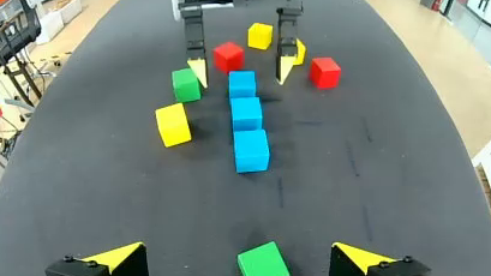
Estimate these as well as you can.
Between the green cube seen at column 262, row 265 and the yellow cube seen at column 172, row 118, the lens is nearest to the green cube.
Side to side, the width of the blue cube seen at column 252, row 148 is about 1.2 inches.
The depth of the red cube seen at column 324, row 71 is 11.9 inches.
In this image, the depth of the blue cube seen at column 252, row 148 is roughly 9.1 inches.
